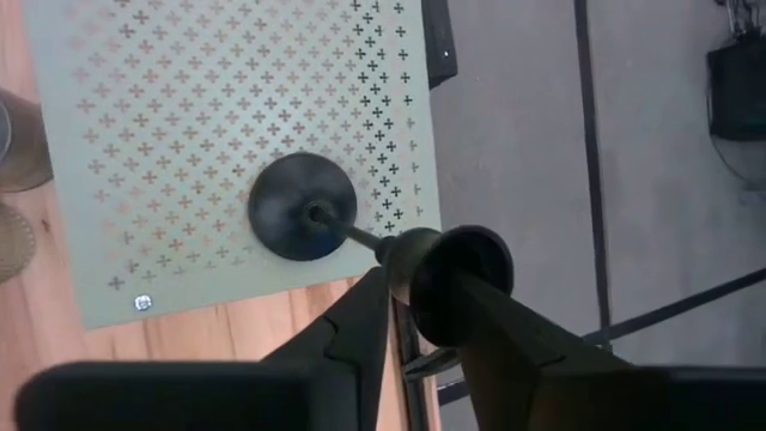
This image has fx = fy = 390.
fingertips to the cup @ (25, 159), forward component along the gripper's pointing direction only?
6.5 in.
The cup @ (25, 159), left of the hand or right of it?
Left.
